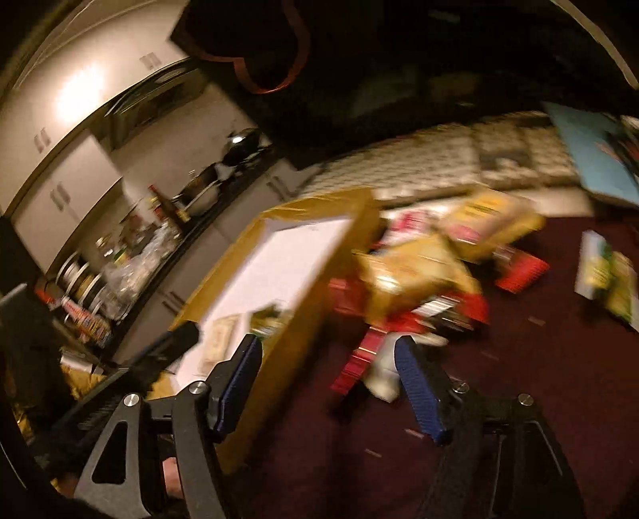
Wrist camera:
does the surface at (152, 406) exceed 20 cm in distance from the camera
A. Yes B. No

B.

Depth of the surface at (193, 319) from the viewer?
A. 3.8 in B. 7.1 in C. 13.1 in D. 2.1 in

C.

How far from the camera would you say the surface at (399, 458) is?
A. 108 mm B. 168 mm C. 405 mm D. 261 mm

A.

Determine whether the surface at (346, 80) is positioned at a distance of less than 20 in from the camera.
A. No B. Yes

B.

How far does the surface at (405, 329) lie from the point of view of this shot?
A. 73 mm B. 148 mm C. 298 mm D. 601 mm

B.

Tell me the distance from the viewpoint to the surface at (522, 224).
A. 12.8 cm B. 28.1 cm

A.

